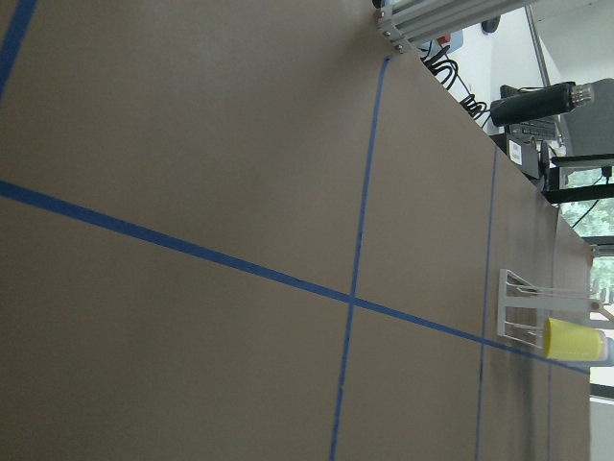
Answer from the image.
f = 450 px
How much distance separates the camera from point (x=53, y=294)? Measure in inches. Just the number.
12.3
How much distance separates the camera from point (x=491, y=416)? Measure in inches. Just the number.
32.6
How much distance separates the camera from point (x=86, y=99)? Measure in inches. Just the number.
13.2
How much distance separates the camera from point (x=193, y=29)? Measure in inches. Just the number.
16.0
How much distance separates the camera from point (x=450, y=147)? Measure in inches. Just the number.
30.2
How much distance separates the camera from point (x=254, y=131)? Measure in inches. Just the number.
17.9
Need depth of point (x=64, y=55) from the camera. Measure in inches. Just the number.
12.8
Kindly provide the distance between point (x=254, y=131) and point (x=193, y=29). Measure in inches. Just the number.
4.2
